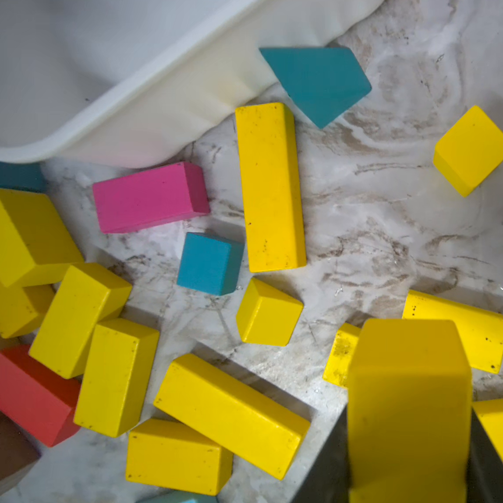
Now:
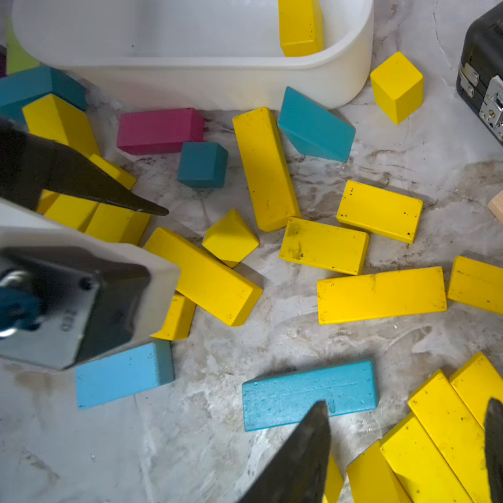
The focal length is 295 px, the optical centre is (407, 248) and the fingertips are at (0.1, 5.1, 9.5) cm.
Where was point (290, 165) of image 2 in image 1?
[325, 261]
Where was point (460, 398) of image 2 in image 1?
out of view
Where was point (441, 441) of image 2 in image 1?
out of view
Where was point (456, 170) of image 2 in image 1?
out of view
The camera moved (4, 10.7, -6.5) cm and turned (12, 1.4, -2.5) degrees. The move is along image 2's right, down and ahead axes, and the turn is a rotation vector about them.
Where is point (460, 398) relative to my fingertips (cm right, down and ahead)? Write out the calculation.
In image 1: out of view, so can't triangulate
Estimated depth ≈ 19.6 cm
Right of the camera ≈ 3.5 cm
Down from the camera ≈ 9.2 cm
From the fingertips = (right, down, depth) - fingertips = (3.5, 9.2, 19.6) - (0.1, 5.1, 9.5) = (3.4, 4.1, 10.1) cm
Between the fingers? no
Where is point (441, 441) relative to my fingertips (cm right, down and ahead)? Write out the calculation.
In image 1: out of view, so can't triangulate
Estimated depth ≈ 19.1 cm
Right of the camera ≈ 2.2 cm
Down from the camera ≈ 11.6 cm
From the fingertips = (right, down, depth) - fingertips = (2.2, 11.6, 19.1) - (0.1, 5.1, 9.5) = (2.1, 6.5, 9.6) cm
Between the fingers? no
